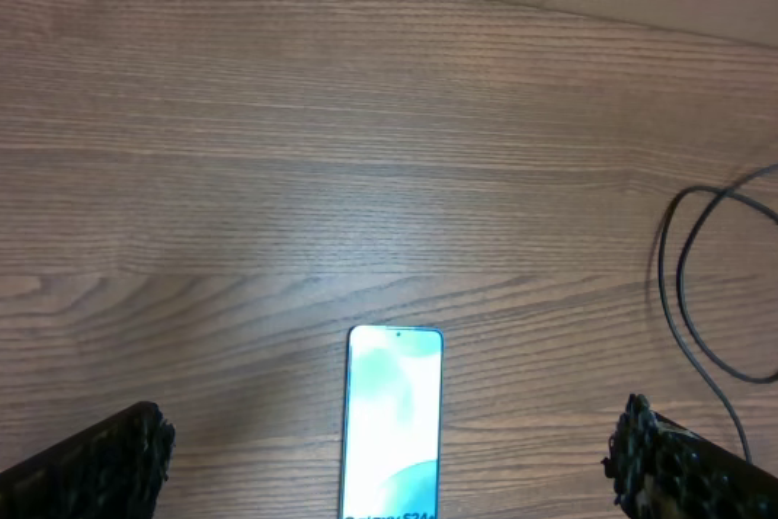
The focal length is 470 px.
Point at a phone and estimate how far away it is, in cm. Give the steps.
Location: (394, 353)
Opposite edges: (344, 423), (437, 426)
Apparent size = sqrt((437 - 344)^2 + (426 - 423)^2) = 93 px
Actual size: about 7.2 cm
Depth = focal length * actual size / apparent size = 470 * 7.2 / 93 = 36.4 cm
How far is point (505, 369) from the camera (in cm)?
39.9
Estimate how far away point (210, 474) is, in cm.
33.1
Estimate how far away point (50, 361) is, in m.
0.313
